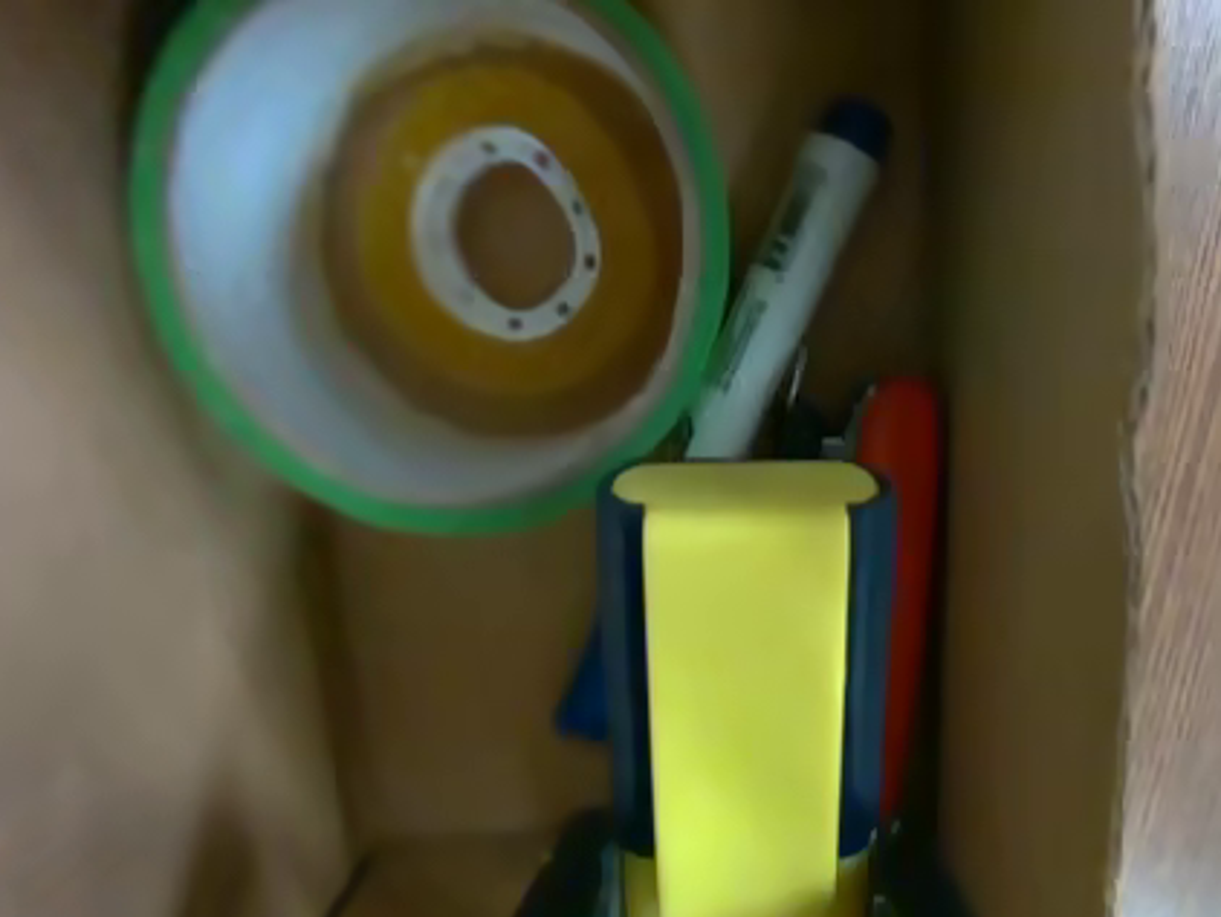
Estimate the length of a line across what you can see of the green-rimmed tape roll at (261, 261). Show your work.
True span: about 8.8 cm
Edge pixels: (137, 266), (727, 266)
Span in the image = 727 - 137 = 590 px
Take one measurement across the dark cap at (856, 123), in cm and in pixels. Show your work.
True span: about 1.3 cm
Edge pixels: (829, 108), (890, 141)
Span in the image = sqrt((890 - 829)^2 + (141 - 108)^2) = 69 px
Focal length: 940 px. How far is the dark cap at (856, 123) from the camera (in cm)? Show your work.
Distance from the camera = focal length * true span / span in the image = 940 * 1.3 / 69 = 17.7 cm
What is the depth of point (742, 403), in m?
0.18
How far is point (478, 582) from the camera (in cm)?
20.3
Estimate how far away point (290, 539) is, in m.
0.19
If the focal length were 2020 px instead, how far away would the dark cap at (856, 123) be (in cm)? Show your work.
Distance from the camera = focal length * true span / span in the image = 2020 * 1.3 / 69 = 38.1 cm
